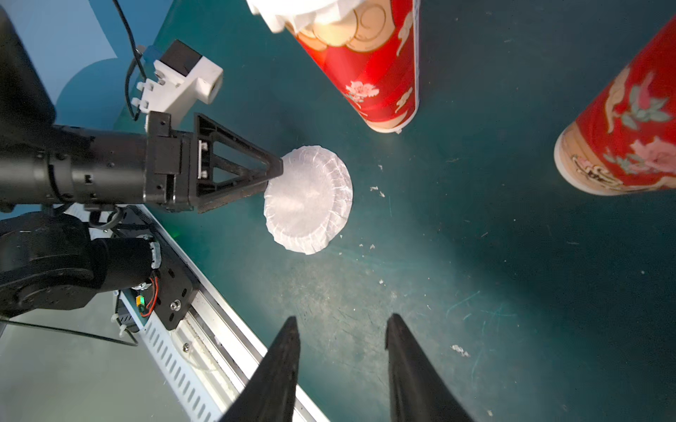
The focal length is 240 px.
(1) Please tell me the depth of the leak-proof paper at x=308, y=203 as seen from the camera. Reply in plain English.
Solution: The photo places the leak-proof paper at x=308, y=203 at a depth of 26.9 cm.
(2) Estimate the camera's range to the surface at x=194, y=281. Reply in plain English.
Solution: The surface at x=194, y=281 is at a depth of 30.7 cm.
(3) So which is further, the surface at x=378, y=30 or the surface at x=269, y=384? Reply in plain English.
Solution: From the camera's viewpoint, the farther of the surface at x=378, y=30 and the surface at x=269, y=384 is the surface at x=378, y=30.
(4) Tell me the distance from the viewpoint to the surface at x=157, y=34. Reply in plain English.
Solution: The surface at x=157, y=34 is at a depth of 44.7 cm.
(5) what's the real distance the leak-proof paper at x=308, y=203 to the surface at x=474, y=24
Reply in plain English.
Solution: The segment joining the leak-proof paper at x=308, y=203 and the surface at x=474, y=24 has a length of 23.9 cm.
